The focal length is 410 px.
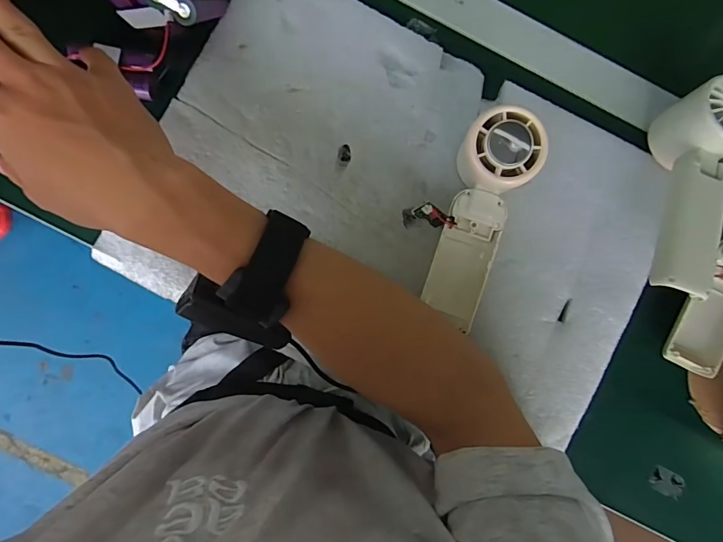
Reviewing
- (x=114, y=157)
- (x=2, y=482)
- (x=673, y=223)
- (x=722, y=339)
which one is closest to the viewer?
(x=114, y=157)

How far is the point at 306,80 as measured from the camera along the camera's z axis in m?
0.33

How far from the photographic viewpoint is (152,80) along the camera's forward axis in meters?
0.33

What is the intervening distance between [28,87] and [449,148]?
0.26 m

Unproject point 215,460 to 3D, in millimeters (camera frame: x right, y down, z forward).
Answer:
(-83, 109, 243)

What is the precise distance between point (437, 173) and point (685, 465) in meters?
0.34

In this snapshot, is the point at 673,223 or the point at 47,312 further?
the point at 47,312

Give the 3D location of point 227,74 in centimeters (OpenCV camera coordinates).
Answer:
(-10.5, -15.6, 33.4)

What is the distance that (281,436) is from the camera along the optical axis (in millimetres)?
290

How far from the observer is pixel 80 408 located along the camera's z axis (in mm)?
1065

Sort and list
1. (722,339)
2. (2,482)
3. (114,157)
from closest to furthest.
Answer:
(114,157) → (722,339) → (2,482)

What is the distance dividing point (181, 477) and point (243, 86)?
0.914 ft

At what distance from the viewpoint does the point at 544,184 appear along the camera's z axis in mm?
326

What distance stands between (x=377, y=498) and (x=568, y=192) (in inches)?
10.68

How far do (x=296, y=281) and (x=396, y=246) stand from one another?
12.3 centimetres

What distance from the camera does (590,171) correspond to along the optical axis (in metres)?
0.32

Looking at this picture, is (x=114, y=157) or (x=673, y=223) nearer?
(x=114, y=157)

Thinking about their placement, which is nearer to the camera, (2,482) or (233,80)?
(233,80)

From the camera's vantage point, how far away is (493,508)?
214 mm

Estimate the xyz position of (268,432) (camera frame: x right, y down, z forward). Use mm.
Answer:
(-63, 111, 285)

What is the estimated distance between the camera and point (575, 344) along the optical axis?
31.9cm

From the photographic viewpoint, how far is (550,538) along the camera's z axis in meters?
0.20

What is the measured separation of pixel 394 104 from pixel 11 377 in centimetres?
118.6
